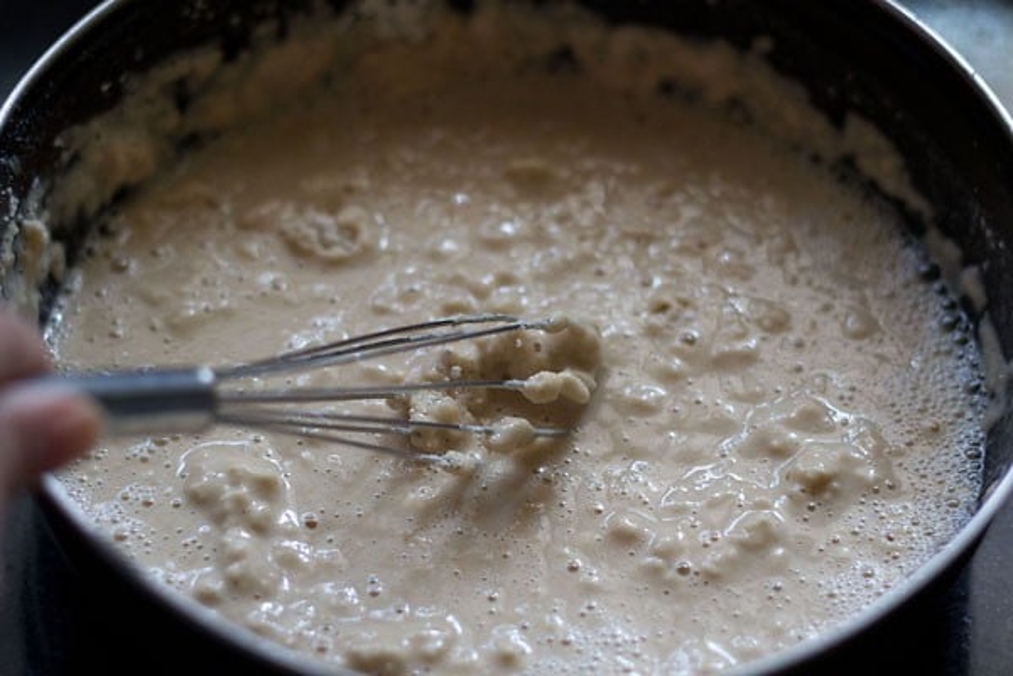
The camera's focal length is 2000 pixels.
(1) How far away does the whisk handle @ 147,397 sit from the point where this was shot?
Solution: I'd say 50.9 centimetres.
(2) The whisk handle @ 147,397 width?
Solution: 1.6 centimetres or so.
